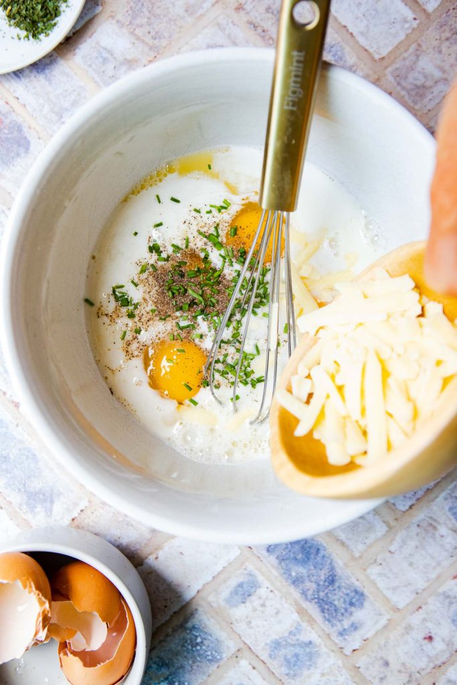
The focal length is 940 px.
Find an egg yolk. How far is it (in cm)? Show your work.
Location: (174, 368)
Endpoints: (150, 344), (198, 390)
Apparent span = sqrt((198 - 150)^2 + (390 - 344)^2) = 66 px
Physical span: about 3.9 cm
Distance = focal length * physical span / apparent span = 940 * 3.9 / 66 = 55.5 cm
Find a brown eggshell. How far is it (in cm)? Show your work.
Location: (87, 591)
Endpoints: (56, 572), (120, 609)
Apparent span = sqrt((120 - 56)^2 + (609 - 572)^2) = 74 px
Physical span: about 4.3 cm
Distance = focal length * physical span / apparent span = 940 * 4.3 / 74 = 54.6 cm
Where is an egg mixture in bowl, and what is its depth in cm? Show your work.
Location: (193, 291)
Endpoints: (144, 423), (259, 152)
Apparent span = sqrt((259 - 144)^2 + (423 - 152)^2) = 294 px
Physical span: about 17.3 cm
Distance = focal length * physical span / apparent span = 940 * 17.3 / 294 = 55.3 cm
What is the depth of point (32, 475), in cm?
56.9
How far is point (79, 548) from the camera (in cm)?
53.7
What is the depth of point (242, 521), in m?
0.492
